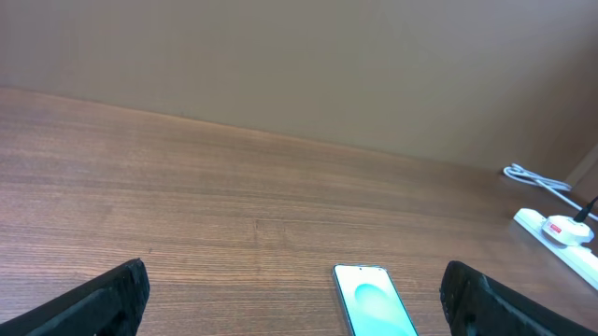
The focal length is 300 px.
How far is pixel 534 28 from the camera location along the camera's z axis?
628mm

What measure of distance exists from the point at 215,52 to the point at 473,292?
55.1 cm

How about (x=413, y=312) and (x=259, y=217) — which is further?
(x=259, y=217)

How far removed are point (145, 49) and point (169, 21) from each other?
2.57 inches

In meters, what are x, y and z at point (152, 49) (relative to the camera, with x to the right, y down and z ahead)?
(-0.250, -0.205, 0.513)

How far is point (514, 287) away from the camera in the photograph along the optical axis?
16.29 inches

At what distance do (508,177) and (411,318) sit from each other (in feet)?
2.25

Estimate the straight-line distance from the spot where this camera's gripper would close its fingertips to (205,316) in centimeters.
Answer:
20.5

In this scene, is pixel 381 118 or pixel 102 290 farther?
pixel 381 118

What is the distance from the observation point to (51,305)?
63 mm

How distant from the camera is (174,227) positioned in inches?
13.25

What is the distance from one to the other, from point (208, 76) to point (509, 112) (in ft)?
2.31

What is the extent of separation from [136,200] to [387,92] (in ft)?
1.68

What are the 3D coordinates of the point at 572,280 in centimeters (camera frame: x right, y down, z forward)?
(42.5, 17.4, 46.8)

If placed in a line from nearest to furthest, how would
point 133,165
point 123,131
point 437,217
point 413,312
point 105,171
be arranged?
point 413,312, point 105,171, point 133,165, point 123,131, point 437,217

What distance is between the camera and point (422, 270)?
39.1cm

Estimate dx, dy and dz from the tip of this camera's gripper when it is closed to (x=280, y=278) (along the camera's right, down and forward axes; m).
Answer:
(-0.019, 0.082, 0.222)

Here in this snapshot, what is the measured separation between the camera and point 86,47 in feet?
1.61

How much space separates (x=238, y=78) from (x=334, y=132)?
0.23m

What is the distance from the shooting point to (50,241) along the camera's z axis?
0.28 m

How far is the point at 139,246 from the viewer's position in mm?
302

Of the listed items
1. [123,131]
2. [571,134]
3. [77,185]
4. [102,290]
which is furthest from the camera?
[571,134]

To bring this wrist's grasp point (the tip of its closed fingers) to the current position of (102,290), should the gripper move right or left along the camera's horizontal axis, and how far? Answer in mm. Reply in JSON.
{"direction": "left", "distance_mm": 47}

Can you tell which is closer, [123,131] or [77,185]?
[77,185]

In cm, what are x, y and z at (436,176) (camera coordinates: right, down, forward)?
(30.9, 1.8, 68.0)

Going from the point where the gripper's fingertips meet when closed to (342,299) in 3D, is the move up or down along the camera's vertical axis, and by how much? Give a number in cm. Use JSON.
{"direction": "down", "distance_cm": 10.0}

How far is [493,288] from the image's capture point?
0.241 feet
